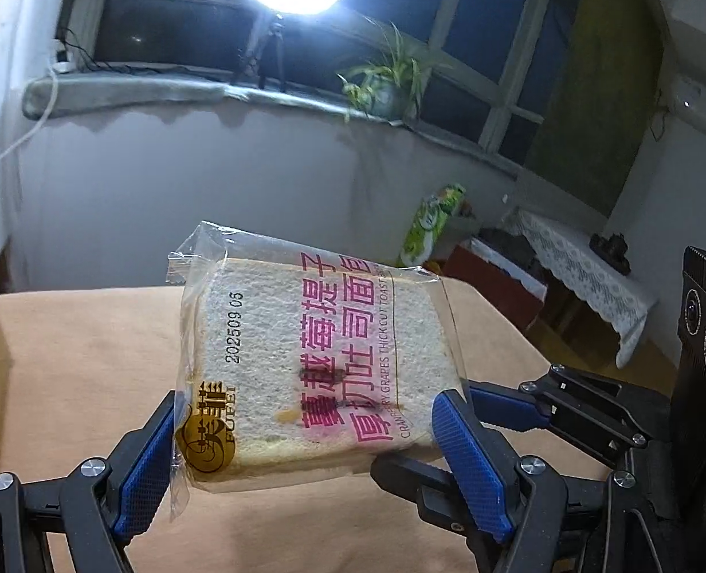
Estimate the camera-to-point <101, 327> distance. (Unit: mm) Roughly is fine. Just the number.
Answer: 268
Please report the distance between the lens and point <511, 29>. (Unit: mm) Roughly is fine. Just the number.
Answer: 1637
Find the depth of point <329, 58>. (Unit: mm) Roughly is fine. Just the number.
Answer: 949
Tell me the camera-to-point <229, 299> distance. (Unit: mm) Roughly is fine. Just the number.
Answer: 102
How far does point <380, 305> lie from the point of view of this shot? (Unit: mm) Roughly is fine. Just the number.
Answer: 130
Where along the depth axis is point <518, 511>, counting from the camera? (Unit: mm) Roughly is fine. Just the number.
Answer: 62
